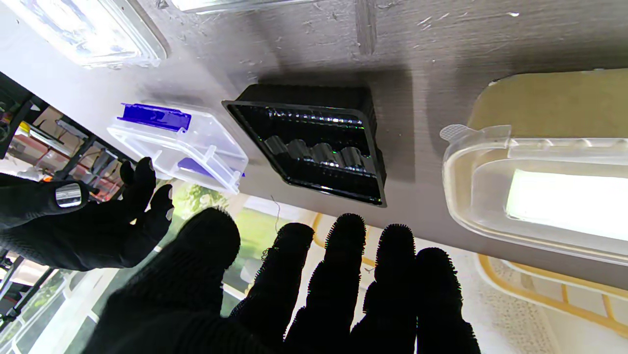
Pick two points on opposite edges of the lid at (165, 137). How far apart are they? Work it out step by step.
Real size ~ 21.4 cm
Opposite edges: (112, 123), (247, 161)
Apparent size = sqrt((247 - 112)**2 + (161 - 123)**2) = 140 px
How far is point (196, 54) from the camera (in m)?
0.274
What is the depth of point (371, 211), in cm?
44.7
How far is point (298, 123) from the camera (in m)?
0.261
